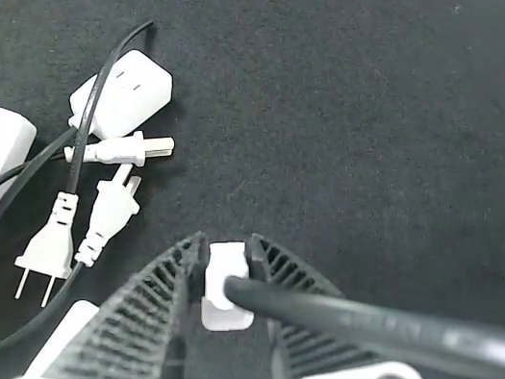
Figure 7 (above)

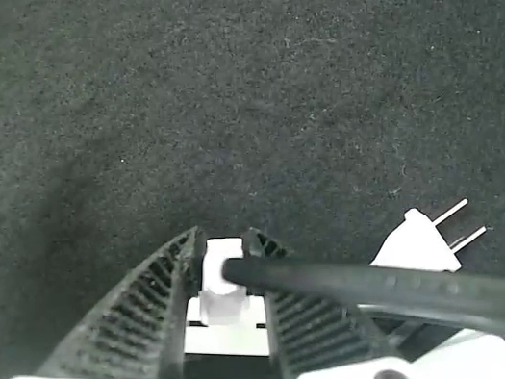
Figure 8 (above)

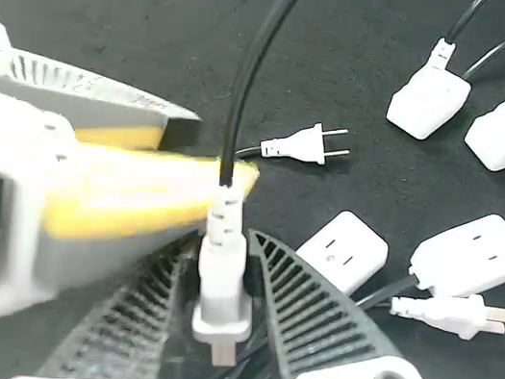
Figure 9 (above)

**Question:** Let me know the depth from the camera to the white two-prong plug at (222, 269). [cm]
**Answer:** It's 11.0 cm away.

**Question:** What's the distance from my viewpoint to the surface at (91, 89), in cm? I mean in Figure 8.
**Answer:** 17.3 cm or so.

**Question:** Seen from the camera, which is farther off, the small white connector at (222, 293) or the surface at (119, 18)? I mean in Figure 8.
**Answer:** I think the surface at (119, 18).

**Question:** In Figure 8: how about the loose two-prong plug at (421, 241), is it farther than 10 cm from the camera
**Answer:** Yes.

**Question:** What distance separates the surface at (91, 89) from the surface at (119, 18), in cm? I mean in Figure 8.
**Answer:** About 3.2 cm, straight-line.

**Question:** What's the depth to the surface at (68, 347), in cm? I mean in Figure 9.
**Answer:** Its depth is about 8.4 cm.

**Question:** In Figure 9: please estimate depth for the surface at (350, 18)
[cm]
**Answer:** Maybe 34.7 cm.

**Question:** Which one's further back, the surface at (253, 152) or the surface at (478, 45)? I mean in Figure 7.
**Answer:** The surface at (478, 45) sits farther back.

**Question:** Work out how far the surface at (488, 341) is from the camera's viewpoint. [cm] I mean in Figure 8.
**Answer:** It's about 13.3 cm away.

